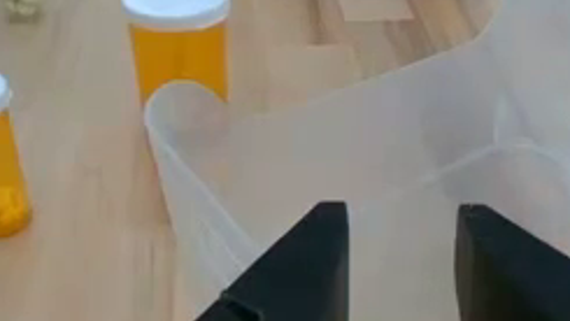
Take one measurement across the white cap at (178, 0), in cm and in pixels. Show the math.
True size ≈ 4.4 cm
Edges: (122, 0), (229, 0)
Size in pixels = 229 - 122 = 107 px
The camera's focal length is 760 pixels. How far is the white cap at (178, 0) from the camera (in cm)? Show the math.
Distance = focal length * true size / size in pixels = 760 * 4.4 / 107 = 31.3 cm
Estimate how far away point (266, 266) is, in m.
0.08
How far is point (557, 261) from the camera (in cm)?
8.5
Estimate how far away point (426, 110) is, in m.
0.33
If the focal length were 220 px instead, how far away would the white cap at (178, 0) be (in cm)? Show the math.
Distance = focal length * true size / size in pixels = 220 * 4.4 / 107 = 9.0 cm
